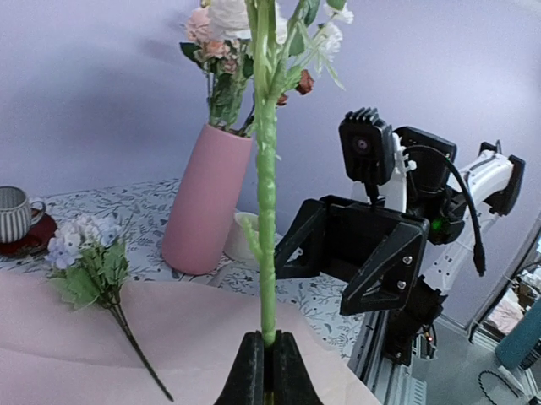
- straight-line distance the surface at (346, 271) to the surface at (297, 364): 6.8 inches
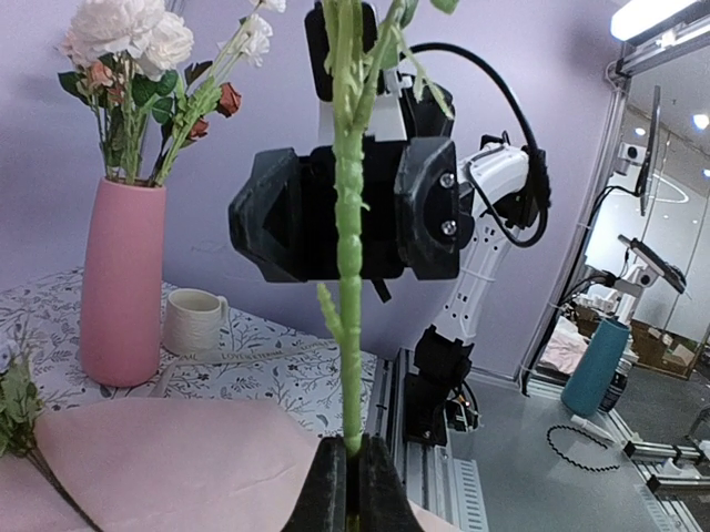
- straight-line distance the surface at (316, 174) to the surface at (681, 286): 28.5 inches
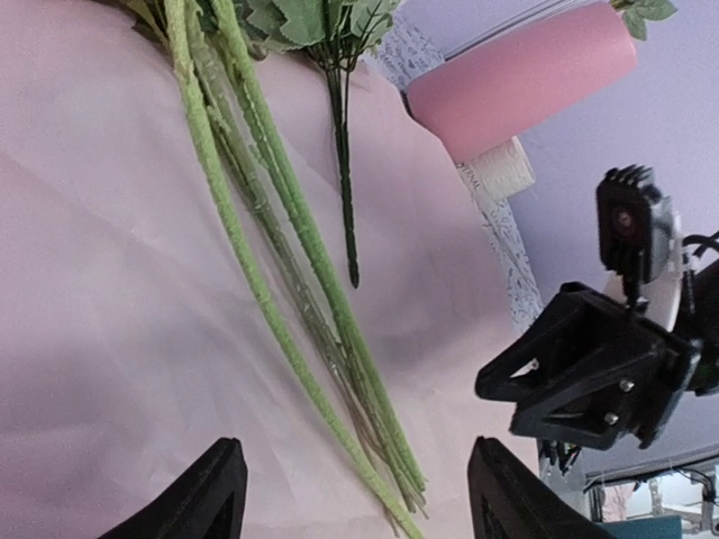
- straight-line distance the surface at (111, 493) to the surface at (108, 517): 0.3 inches
